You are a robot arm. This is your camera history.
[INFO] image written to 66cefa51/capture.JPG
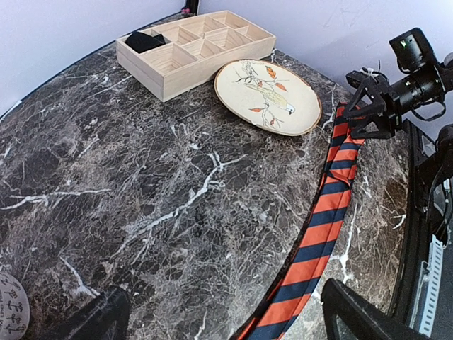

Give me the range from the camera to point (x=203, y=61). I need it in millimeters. ~379 mm
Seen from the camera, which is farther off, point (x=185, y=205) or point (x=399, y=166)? Point (x=399, y=166)
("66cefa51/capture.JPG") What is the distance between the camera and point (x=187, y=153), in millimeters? ~338 mm
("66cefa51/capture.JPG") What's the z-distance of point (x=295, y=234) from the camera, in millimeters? ~300 mm
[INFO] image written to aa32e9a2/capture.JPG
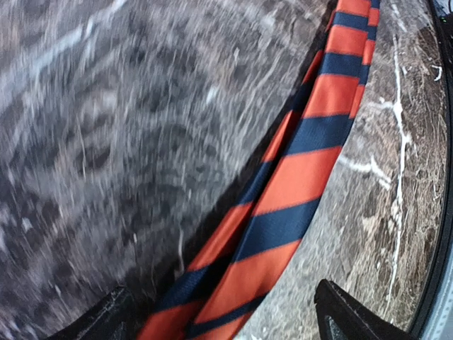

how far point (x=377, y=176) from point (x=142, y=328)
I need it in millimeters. ~176 mm
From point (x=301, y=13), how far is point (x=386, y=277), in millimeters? ~210 mm
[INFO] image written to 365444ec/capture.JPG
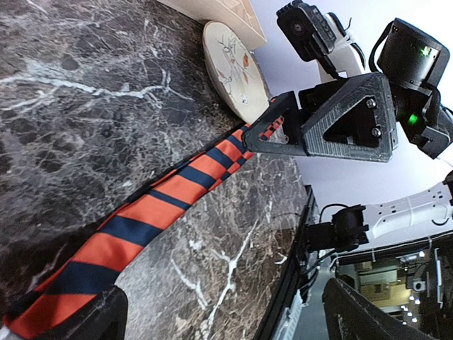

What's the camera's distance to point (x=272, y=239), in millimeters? ~387 mm
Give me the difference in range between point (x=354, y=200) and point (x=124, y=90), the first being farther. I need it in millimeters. ~470 mm
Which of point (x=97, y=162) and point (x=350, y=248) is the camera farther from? Point (x=350, y=248)
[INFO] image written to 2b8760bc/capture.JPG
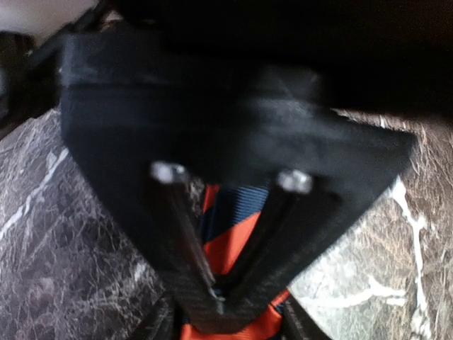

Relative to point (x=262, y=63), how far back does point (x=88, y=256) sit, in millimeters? ~75 mm
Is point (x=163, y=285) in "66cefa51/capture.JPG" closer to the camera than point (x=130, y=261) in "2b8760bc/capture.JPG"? No
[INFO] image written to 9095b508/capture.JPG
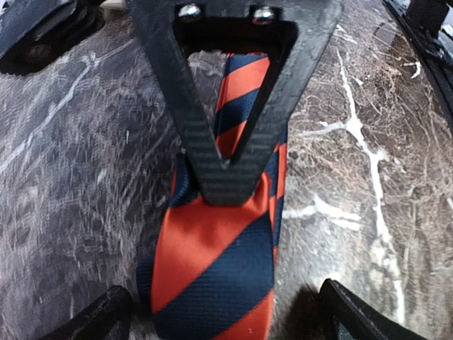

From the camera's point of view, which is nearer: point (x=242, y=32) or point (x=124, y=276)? Point (x=242, y=32)
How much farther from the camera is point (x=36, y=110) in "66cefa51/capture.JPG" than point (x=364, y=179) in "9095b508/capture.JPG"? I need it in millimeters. 203 mm
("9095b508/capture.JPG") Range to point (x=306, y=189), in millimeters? ~124 mm
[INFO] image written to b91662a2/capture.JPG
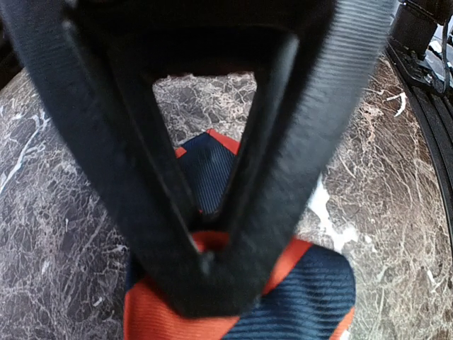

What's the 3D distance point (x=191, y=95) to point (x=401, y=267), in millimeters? ~188 mm
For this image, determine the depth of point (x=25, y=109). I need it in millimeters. ~179 mm
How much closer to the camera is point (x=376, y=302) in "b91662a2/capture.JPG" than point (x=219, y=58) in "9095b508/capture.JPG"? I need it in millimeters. 82 mm
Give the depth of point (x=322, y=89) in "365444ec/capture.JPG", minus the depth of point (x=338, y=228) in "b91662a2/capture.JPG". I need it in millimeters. 69 mm
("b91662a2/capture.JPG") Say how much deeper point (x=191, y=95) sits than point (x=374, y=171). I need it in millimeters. ~36 mm
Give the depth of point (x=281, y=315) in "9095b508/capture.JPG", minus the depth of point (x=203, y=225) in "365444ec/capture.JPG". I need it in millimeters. -160 mm
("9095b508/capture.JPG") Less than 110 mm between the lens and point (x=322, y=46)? Yes
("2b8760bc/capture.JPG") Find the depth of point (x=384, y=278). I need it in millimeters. ~105 mm
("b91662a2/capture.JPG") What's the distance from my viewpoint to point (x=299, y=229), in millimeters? ~123 mm
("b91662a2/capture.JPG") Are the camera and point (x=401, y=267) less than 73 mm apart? No
